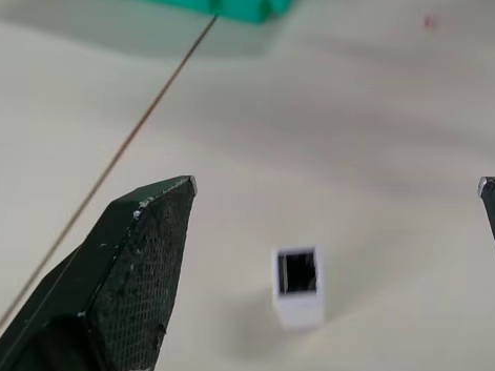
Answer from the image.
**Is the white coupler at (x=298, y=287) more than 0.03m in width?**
no

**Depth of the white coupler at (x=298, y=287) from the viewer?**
It's 142mm away.

